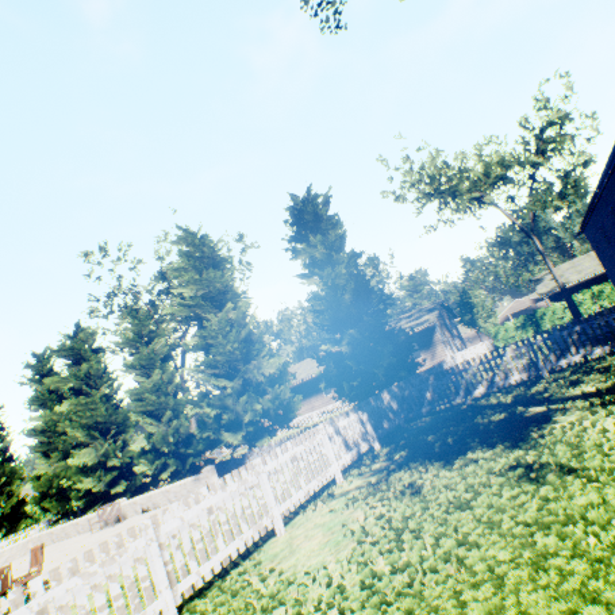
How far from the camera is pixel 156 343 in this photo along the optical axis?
1046 inches

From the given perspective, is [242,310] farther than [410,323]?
No

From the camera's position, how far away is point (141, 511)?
867 inches

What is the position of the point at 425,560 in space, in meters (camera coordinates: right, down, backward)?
(1.31, 2.80, -4.81)

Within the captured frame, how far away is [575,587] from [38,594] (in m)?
5.36

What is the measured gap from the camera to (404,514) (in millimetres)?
6546

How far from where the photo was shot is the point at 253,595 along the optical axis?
19.0 feet

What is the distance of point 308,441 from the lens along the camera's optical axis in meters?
10.2

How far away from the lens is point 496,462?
689cm

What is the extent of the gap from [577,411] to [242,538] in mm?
6442

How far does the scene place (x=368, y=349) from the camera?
66.6ft

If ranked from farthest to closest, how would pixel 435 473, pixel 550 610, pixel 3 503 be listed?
pixel 3 503 → pixel 435 473 → pixel 550 610

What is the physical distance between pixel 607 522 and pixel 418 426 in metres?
10.5

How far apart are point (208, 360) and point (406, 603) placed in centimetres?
1948

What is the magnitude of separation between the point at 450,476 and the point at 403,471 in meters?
1.78

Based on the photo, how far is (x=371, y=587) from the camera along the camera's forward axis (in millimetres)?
4715

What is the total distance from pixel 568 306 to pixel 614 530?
33454 millimetres

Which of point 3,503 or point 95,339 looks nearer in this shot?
point 95,339

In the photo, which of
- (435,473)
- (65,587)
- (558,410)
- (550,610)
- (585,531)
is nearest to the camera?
(550,610)

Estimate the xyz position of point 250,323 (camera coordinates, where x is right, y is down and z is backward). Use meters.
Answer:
(-2.95, 0.85, -22.93)

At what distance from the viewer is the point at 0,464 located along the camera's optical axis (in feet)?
103

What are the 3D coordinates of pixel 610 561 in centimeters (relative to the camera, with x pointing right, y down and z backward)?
(246, 206, -346)

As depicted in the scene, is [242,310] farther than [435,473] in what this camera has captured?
Yes
